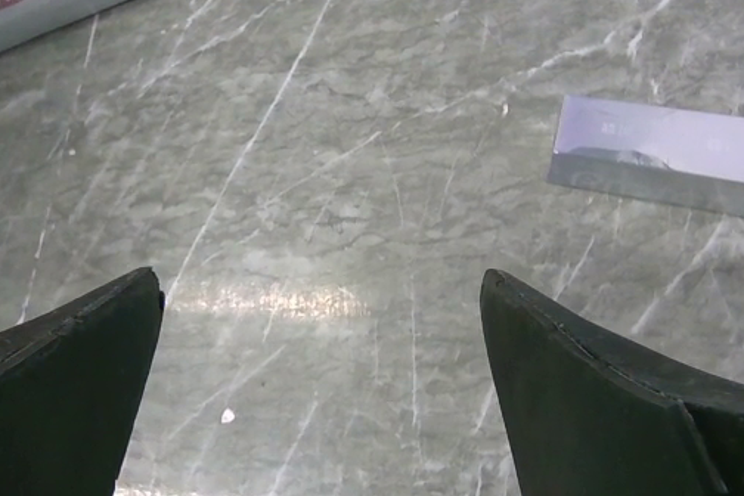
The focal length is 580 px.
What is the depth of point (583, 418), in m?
0.086
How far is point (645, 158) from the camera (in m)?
0.304
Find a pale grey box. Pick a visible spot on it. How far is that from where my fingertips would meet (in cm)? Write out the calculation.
Where the fingertips would meet: at (318, 284), depth ≈ 14.9 cm
Pale grey box: at (679, 157), depth ≈ 30.0 cm
Ahead = object depth - fingertip depth = 30.0 - 14.9 = 15.1 cm
Right of the fingertips ≈ 18.3 cm
Down from the fingertips ≈ -4.7 cm
Distance = sqrt(ahead^2 + right^2 + down^2) = sqrt(15.1^2 + 18.3^2 + (-4.7)^2) = 24.2 cm
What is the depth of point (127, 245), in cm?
41.7
